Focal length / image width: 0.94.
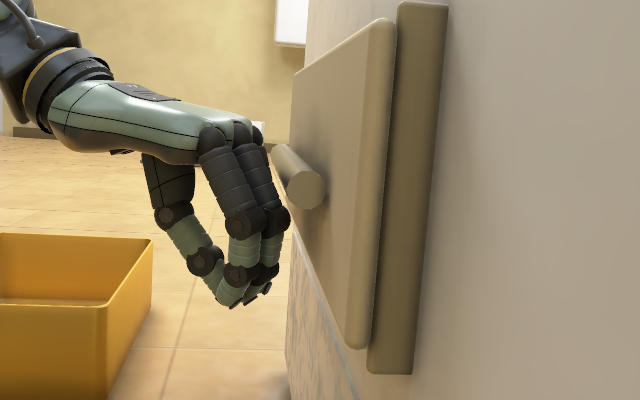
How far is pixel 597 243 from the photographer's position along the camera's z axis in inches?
5.28

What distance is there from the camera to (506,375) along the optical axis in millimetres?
175

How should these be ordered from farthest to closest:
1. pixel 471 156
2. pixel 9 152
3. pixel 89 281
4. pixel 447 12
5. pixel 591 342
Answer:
1. pixel 9 152
2. pixel 89 281
3. pixel 447 12
4. pixel 471 156
5. pixel 591 342

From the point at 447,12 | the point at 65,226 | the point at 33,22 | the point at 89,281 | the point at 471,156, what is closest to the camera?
the point at 471,156

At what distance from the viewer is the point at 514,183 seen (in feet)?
0.579

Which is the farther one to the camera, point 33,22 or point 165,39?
point 165,39

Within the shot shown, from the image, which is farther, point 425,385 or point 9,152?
point 9,152

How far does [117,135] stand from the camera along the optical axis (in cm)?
38.7

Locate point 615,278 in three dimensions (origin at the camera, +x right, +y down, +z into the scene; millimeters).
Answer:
(62, 17, 127)

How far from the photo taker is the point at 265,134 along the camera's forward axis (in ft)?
18.203

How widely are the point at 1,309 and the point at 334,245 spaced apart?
640 millimetres

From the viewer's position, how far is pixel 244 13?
5.364 metres

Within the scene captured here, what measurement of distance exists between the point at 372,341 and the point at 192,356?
2.596 ft

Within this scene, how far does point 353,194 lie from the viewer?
0.255m

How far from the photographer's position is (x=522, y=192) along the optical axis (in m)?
0.171

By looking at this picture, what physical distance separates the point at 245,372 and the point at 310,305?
384 millimetres

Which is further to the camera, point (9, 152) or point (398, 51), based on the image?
point (9, 152)

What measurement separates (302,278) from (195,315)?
0.545m

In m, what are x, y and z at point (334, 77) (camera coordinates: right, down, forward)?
(0.008, -0.067, 0.330)

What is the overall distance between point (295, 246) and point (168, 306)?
0.517 meters

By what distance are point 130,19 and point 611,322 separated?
18.501ft

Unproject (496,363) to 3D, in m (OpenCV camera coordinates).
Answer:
(0.053, 0.049, 0.182)

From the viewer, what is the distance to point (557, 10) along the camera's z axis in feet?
0.516
